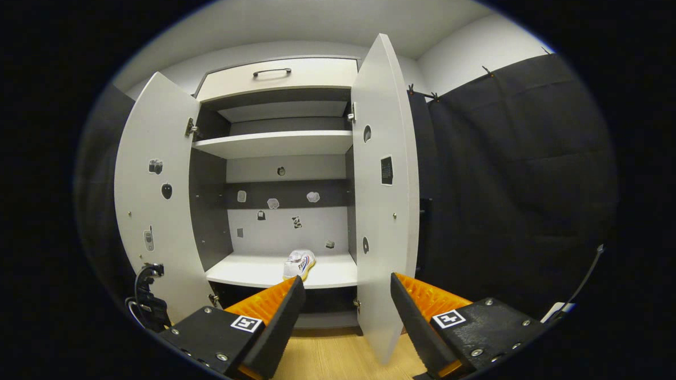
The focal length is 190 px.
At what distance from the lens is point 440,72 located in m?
1.280

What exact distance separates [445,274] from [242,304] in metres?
1.076

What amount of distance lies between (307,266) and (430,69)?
2.258m

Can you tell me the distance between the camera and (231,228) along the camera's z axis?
0.639 m

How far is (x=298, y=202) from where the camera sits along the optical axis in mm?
684

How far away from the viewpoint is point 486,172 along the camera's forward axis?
648 millimetres

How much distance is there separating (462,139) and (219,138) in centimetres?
105.5

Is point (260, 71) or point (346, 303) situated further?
point (346, 303)

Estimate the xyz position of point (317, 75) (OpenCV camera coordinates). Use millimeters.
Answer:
(-60, -366, 420)

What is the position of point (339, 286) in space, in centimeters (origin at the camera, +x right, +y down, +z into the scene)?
(0.1, 30.1, 44.5)

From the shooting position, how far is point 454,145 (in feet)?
2.738

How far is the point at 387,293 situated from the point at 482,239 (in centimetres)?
71.7

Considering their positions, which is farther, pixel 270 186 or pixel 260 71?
pixel 270 186

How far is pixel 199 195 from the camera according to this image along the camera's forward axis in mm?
450

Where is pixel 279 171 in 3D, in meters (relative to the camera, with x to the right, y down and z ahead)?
(-0.225, -0.080, 0.674)

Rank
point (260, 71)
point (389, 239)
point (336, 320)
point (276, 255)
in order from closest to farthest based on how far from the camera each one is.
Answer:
point (389, 239) → point (260, 71) → point (336, 320) → point (276, 255)

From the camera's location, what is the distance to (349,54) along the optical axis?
4.742 ft

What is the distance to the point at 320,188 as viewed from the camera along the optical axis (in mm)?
695

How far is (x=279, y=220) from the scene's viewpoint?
2.209 feet

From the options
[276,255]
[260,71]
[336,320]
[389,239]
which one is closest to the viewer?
[389,239]

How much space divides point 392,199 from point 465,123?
0.895m

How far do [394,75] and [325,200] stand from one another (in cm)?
56.4

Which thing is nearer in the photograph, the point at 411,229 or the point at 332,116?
the point at 411,229
